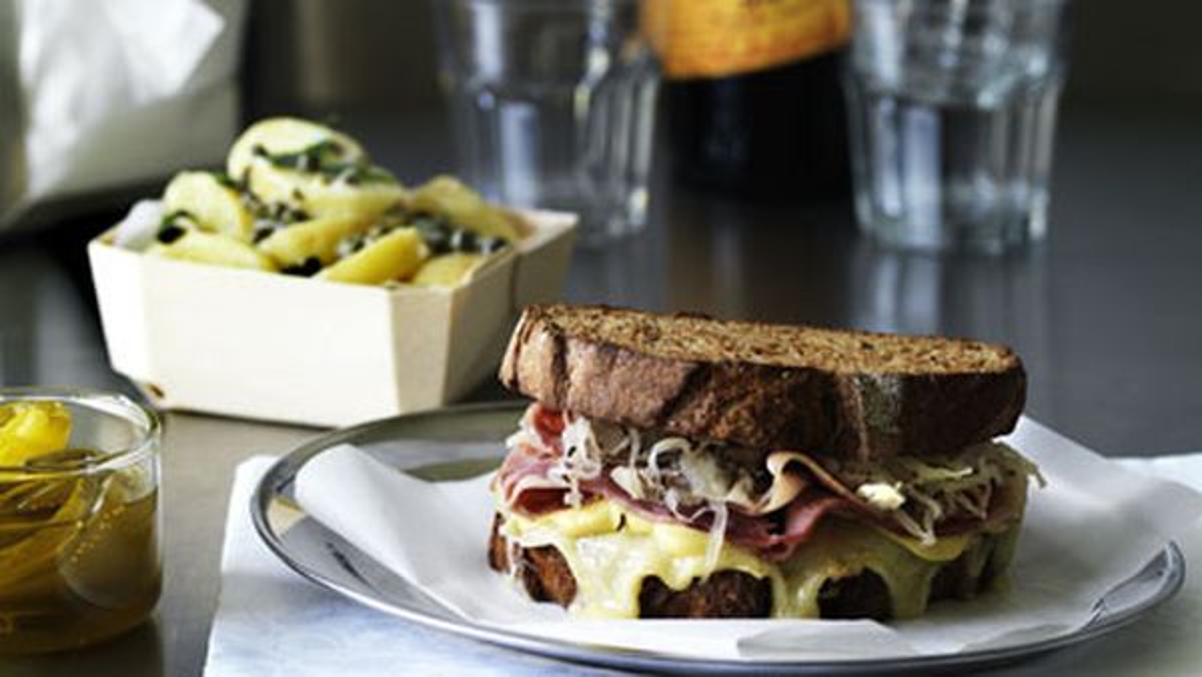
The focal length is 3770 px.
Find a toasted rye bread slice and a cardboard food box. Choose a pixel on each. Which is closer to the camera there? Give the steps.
Toasted rye bread slice: at (766, 381), depth ≈ 92.3 cm
Cardboard food box: at (317, 333), depth ≈ 113.9 cm
Depths: 92.3 < 113.9
Answer: toasted rye bread slice
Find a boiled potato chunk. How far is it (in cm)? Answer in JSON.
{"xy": [323, 193], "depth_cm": 117.4}
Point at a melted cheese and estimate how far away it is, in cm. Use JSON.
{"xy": [684, 561], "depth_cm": 92.2}
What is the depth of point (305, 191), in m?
1.179
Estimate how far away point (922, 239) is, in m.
1.472
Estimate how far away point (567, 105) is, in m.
1.467
